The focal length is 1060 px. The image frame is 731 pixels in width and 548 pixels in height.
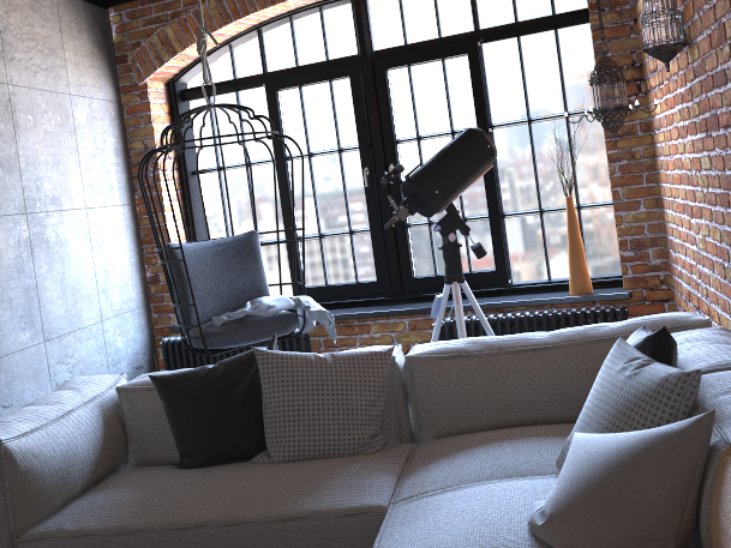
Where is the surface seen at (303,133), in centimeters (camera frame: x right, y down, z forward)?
(-263, -591, 4453)

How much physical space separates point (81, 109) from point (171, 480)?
11.4ft

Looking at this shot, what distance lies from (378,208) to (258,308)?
1768 mm

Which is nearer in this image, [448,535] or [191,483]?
[448,535]

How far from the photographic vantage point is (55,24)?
605 centimetres

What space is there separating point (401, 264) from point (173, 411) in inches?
121

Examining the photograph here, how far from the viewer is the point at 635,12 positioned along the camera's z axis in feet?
17.8

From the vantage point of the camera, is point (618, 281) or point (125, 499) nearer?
point (125, 499)

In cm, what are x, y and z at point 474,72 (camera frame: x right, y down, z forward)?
(63, -117, 612)

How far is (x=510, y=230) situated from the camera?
4403 cm

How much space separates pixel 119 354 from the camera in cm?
645

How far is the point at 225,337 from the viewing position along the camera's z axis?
4.87 m

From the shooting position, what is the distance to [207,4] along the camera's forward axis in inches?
256

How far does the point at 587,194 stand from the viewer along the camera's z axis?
1700 inches

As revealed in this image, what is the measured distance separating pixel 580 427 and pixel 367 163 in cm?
392

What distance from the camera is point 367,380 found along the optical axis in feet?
11.5

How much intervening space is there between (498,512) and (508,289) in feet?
12.0

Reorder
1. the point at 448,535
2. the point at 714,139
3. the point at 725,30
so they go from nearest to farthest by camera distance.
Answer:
the point at 448,535
the point at 725,30
the point at 714,139

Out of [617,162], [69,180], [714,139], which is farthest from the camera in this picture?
[69,180]

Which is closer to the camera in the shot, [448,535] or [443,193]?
[448,535]

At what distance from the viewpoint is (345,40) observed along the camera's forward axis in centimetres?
4411

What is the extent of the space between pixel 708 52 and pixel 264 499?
6.80ft

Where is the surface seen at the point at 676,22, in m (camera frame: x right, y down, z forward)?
(1.16, -0.94, 3.96)
